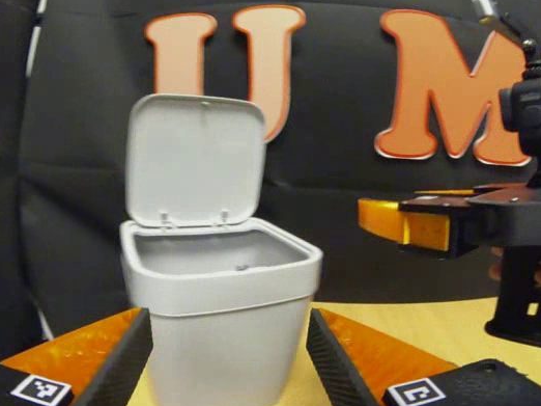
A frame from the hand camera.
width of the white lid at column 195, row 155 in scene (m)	0.214
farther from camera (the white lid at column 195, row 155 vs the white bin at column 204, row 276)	white lid
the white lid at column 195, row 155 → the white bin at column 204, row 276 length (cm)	23.4
